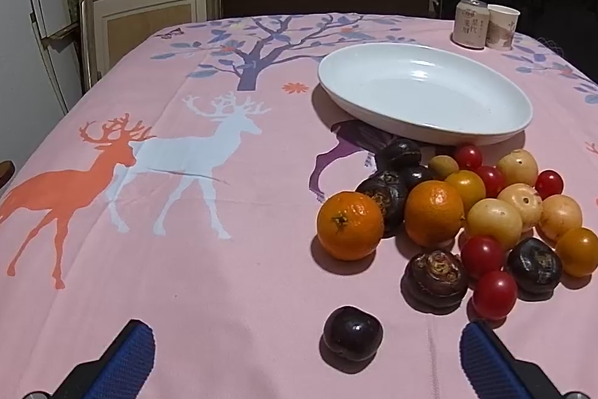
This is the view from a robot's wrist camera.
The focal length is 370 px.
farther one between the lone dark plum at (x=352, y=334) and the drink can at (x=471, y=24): the drink can
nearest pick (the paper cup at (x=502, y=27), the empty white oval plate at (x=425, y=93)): the empty white oval plate
